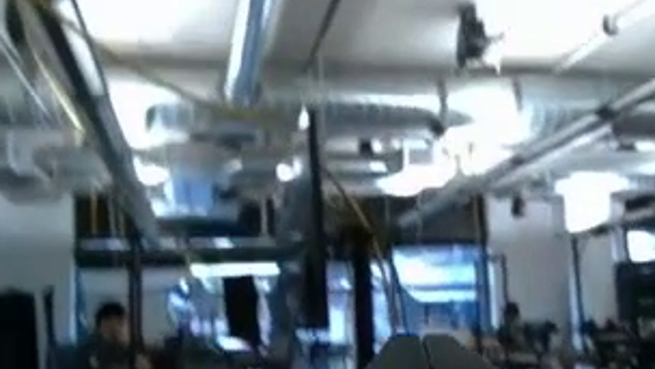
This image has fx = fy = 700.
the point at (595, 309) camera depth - 5.16 m
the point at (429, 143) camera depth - 5.28 m
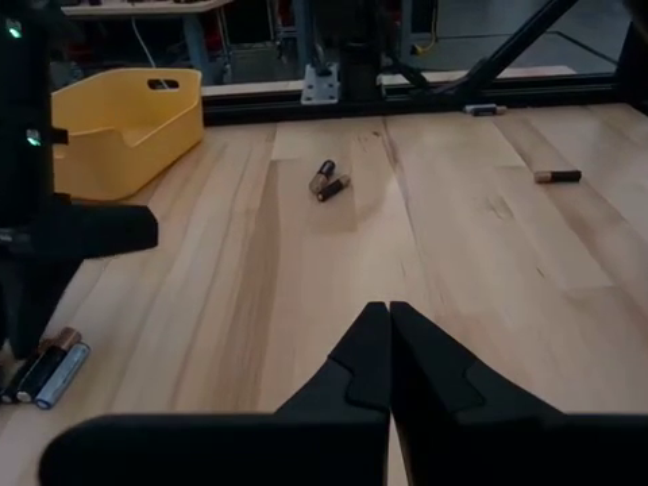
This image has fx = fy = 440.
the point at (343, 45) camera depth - 0.55 m
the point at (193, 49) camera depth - 2.51 m
